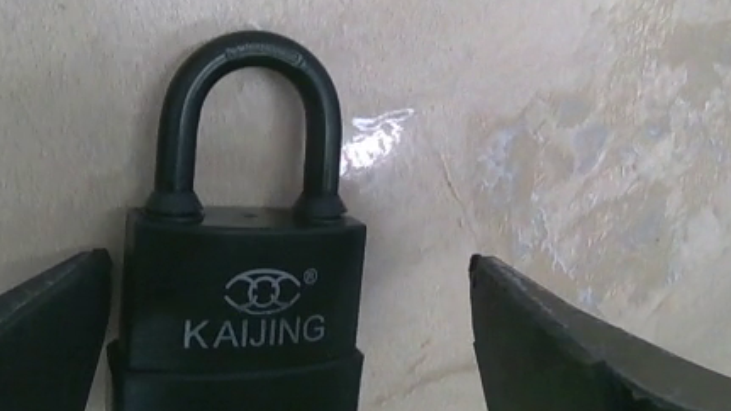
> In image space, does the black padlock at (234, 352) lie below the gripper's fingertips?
Yes.
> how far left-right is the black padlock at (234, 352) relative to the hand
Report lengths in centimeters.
1.1 cm to the left.
